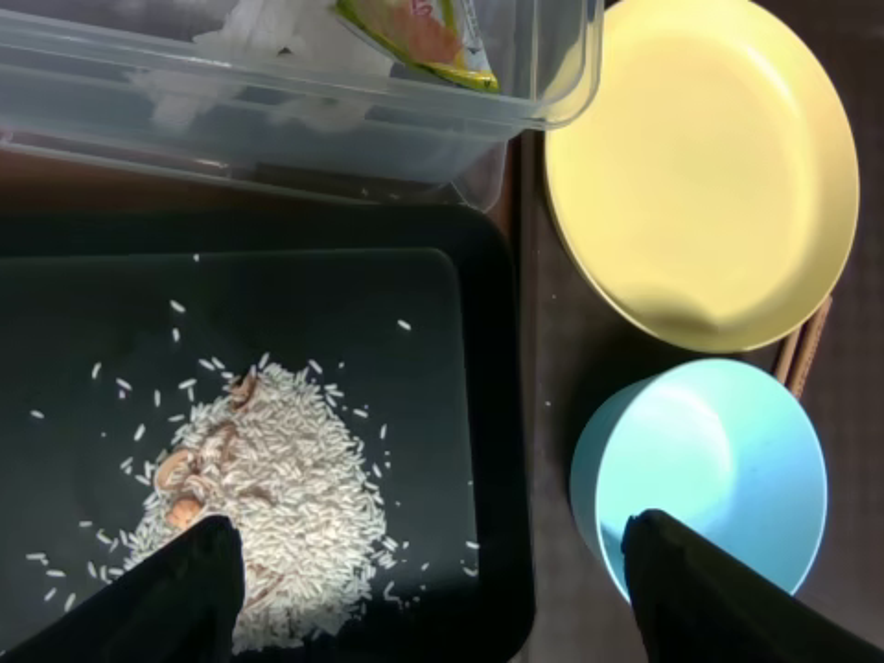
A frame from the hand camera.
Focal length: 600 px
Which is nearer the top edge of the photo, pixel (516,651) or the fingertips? the fingertips
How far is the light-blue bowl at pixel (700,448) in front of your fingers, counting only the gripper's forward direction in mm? 168 mm
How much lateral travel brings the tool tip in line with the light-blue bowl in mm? right: 135 mm
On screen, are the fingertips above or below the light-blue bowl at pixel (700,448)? below
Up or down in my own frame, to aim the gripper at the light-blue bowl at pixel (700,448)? down
